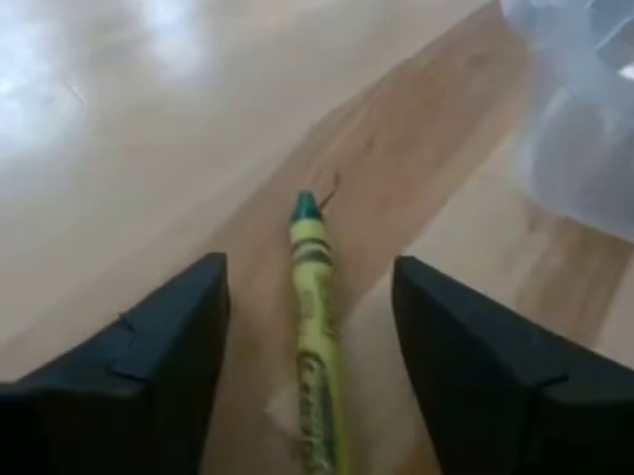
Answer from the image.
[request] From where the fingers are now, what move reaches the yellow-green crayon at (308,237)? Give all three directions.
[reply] 0.001 m left / 0.009 m up / 0.005 m forward
